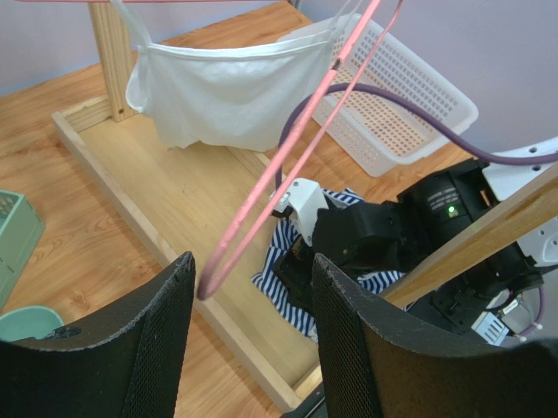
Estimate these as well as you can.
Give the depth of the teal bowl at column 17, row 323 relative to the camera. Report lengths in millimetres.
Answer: Roughly 430 millimetres
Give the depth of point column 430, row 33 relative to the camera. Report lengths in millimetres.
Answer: Roughly 811 millimetres
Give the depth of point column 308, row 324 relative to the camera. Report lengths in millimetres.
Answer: Roughly 528 millimetres
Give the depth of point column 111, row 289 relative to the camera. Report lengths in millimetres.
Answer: Roughly 517 millimetres
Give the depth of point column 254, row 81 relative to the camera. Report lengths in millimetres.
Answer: Roughly 423 millimetres
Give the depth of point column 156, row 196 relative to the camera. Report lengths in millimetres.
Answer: Roughly 603 millimetres
